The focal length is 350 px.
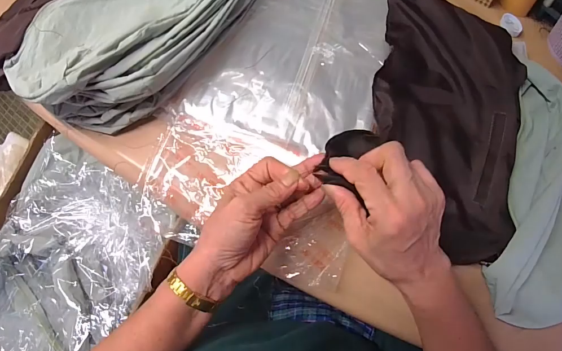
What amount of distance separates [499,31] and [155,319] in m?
0.581

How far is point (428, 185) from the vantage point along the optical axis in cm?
26.7

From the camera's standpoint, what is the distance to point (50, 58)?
37.1 centimetres

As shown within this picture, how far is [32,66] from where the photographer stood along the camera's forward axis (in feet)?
1.192

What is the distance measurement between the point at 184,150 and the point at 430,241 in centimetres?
29.2

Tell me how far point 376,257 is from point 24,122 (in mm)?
1710

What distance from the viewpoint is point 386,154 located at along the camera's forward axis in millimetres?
259

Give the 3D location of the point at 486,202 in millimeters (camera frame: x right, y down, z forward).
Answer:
(257, 33, 378)

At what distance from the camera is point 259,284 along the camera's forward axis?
0.439 meters

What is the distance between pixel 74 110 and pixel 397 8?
0.476 m

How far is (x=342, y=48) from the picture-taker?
1.439 feet

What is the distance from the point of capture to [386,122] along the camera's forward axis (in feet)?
1.199

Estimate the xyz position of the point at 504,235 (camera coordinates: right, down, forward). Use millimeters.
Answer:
(270, 70, 349)

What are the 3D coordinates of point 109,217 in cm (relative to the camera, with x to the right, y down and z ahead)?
(-28.0, 6.9, 51.6)

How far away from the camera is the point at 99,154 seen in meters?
0.438

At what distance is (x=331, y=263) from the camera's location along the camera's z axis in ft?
1.215

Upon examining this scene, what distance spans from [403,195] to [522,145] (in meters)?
0.297
